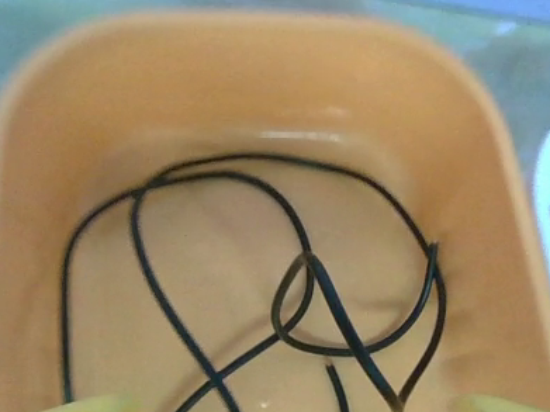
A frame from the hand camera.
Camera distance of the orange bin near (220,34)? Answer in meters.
0.184
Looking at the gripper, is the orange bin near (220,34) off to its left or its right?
left
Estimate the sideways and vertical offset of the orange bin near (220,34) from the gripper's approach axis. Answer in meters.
left by 0.027; up by 0.036
